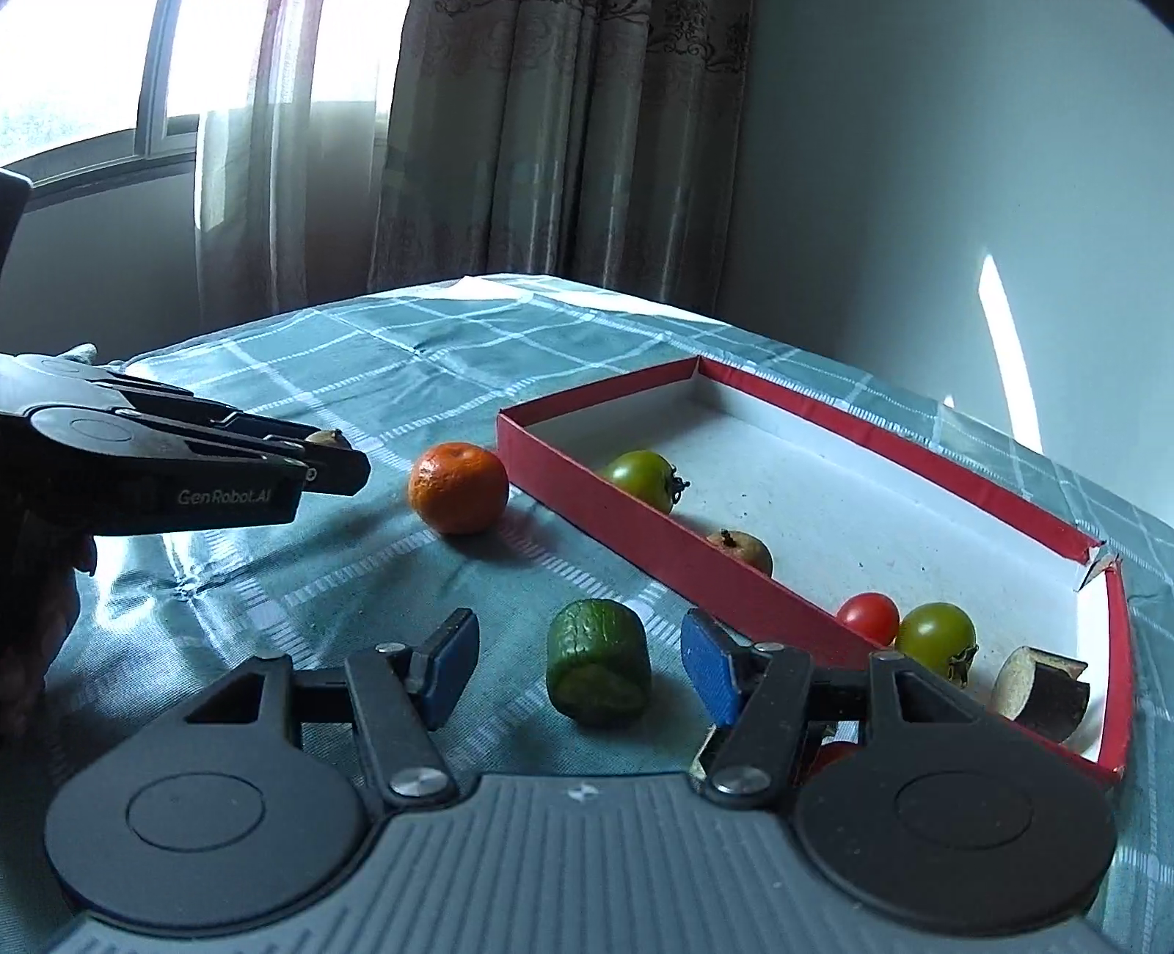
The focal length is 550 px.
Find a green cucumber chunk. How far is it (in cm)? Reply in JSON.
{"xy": [599, 674], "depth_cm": 15.3}
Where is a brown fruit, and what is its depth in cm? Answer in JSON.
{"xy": [743, 551], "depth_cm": 20.2}
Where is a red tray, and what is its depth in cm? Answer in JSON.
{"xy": [588, 478], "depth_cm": 22.7}
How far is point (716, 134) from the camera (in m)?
1.095
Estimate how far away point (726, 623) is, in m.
0.203
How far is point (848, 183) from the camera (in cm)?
94.0
